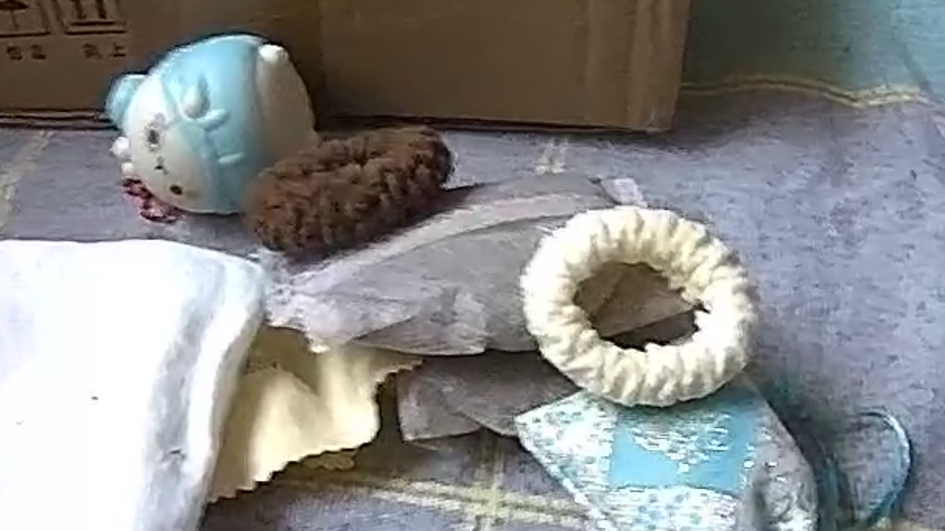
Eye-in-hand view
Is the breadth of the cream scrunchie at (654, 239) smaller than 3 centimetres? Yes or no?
no

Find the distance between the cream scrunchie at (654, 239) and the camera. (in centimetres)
23.1 centimetres

